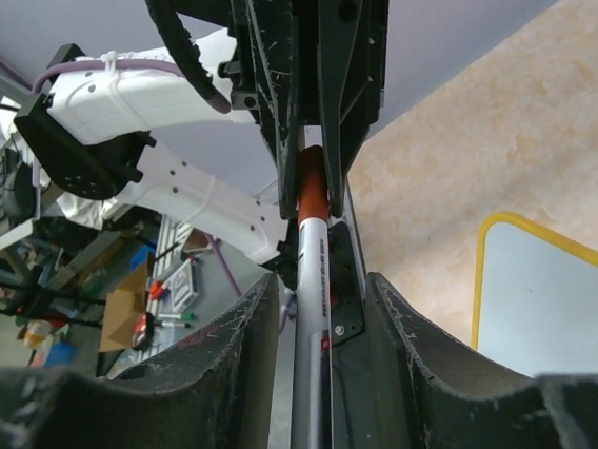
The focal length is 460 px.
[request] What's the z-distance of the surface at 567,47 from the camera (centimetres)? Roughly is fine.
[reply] That's 58 centimetres.
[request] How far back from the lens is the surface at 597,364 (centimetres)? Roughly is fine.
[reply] Maybe 24 centimetres.
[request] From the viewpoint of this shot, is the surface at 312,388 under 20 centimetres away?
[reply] yes
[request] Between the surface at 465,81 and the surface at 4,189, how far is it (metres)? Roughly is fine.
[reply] Estimated: 0.78 metres.
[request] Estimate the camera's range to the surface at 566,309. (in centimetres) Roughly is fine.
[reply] Somewhere near 25 centimetres.
